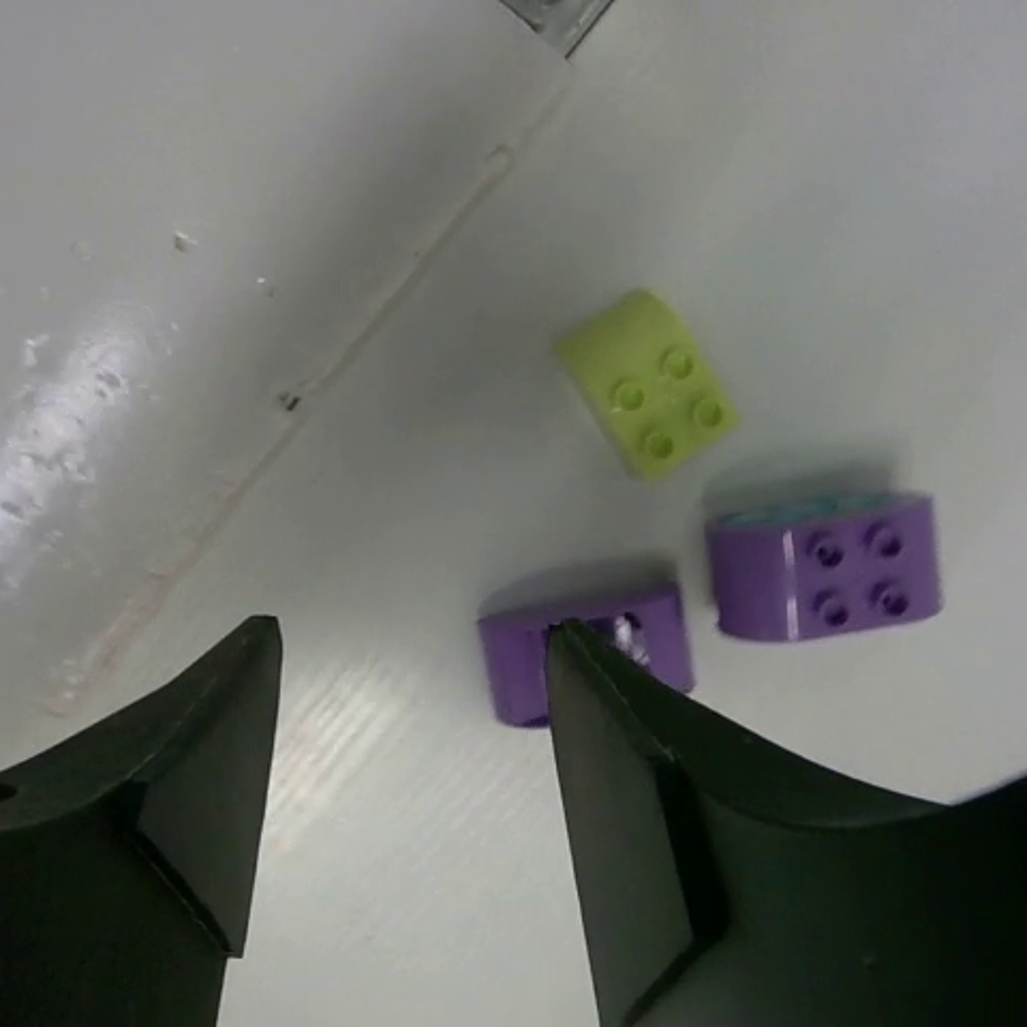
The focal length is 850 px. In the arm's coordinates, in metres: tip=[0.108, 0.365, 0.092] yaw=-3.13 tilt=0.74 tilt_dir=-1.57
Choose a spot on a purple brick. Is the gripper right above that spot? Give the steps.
Purple brick: pixel (841, 565)
Where the gripper would land: (412, 555)
Gap right in the picture ≈ 0.112 m
Gap up in the picture ≈ 0.003 m
Picture right, in the arm's axes = (cos(yaw), sin(yaw)) = (cos(-3.13), sin(-3.13)) = (-1.000, -0.012)
Picture up, in the arm's axes = (-sin(yaw), cos(yaw)) = (0.012, -1.000)
Move = gap right × picture right + gap up × picture up = 0.112 × (-1.000, -0.012) + 0.003 × (0.012, -1.000) = (-0.112, -0.004) m
New position = tip + move = (0.108, 0.365) + (-0.112, -0.004) = (-0.004, 0.361) m
Distance to move = √((-0.112)² + (-0.004)²) = 0.112 m
Lined up (within 0.02 m)? 0.112 ≥ 0.02, so no
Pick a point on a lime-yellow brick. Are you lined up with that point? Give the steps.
Lime-yellow brick: pixel (647, 379)
Where the gripper would land: (412, 555)
Gap right in the picture ≈ 0.066 m
Gap up in the picture ≈ 0.052 m
Picture right, in the arm's axes = (cos(yaw), sin(yaw)) = (cos(-3.13), sin(-3.13)) = (-1.000, -0.012)
Picture up, in the arm's axes = (-sin(yaw), cos(yaw)) = (0.012, -1.000)
Move = gap right × picture right + gap up × picture up = 0.066 × (-1.000, -0.012) + 0.052 × (0.012, -1.000) = (-0.065, -0.053) m
New position = tip + move = (0.108, 0.365) + (-0.065, -0.053) = (0.043, 0.312) m
Distance to move = √((-0.065)² + (-0.053)²) = 0.084 m
Lined up (within 0.02 m)? 0.084 ≥ 0.02, so no
